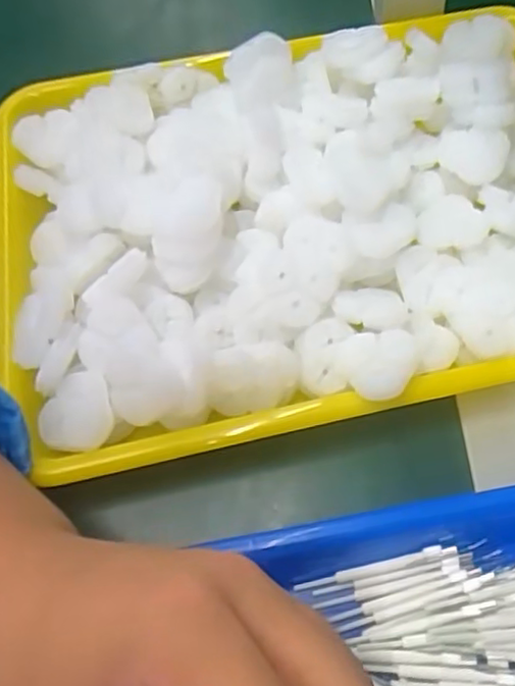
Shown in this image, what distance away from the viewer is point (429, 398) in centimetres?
29.5

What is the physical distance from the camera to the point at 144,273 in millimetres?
338

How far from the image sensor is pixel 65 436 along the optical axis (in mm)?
309

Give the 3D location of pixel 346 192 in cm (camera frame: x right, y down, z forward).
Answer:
(4.5, -7.3, 32.5)

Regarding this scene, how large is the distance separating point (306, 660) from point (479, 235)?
227mm

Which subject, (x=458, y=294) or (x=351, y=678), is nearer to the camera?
(x=351, y=678)

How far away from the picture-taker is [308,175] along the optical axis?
0.33 meters

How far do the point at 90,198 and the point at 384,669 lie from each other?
271 millimetres

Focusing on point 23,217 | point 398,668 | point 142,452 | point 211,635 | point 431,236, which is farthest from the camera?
point 23,217

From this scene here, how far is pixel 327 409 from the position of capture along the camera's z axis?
296 mm

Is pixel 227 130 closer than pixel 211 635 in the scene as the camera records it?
No

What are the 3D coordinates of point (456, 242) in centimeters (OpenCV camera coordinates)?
(10.2, -5.1, 33.1)

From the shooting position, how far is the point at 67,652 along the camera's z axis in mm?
187

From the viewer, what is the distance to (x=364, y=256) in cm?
32.4

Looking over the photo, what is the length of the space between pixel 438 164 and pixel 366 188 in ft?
0.22

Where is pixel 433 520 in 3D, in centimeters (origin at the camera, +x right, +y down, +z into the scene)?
(7.4, 7.4, 26.8)

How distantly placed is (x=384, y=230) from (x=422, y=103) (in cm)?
8.9

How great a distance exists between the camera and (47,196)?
0.38 metres

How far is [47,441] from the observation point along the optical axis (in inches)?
12.19

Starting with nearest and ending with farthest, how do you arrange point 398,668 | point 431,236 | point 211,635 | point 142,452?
1. point 211,635
2. point 398,668
3. point 142,452
4. point 431,236

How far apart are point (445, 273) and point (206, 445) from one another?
5.56 inches

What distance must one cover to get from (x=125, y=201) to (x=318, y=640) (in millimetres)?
240

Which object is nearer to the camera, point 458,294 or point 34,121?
point 458,294
